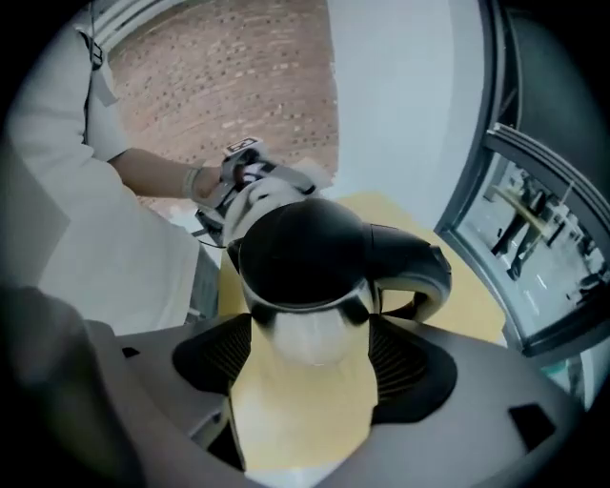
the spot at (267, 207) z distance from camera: 166 millimetres
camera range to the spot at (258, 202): 168 millimetres
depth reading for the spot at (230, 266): 373 millimetres
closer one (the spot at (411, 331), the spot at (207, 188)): The spot at (411, 331)
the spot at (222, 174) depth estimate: 175 millimetres
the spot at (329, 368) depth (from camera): 202 millimetres
